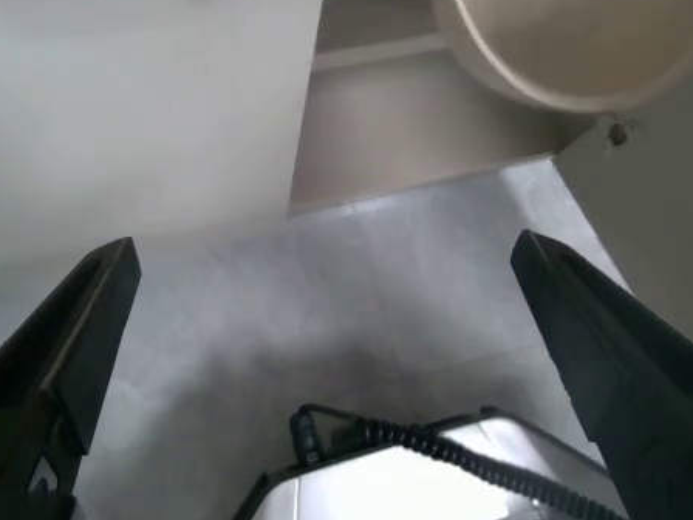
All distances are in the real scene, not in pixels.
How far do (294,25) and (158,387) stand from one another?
0.51 m

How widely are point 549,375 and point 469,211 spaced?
268 mm

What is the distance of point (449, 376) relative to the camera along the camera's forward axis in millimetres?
729

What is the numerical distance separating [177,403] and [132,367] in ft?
0.25

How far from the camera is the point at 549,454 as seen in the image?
0.49 m

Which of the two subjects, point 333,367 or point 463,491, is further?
point 333,367

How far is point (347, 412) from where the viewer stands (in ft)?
2.23

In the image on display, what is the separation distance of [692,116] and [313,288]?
1.536 ft

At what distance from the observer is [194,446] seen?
64.8 cm

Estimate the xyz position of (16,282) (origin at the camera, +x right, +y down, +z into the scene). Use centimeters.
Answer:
(-41.1, 2.7, 58.4)

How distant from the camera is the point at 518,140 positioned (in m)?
0.72

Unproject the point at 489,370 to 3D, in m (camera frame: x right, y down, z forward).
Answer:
(0.203, 0.158, 0.742)

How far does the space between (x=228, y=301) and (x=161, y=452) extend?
0.22 m

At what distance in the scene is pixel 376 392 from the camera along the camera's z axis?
707 mm

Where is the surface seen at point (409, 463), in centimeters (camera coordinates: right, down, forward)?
(5.7, 18.7, 46.6)

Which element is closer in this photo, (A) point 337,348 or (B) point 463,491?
(B) point 463,491

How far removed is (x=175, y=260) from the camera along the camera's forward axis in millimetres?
670

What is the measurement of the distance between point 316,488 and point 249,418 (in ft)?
0.78

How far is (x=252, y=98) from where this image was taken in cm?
36.3

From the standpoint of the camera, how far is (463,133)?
0.71 metres
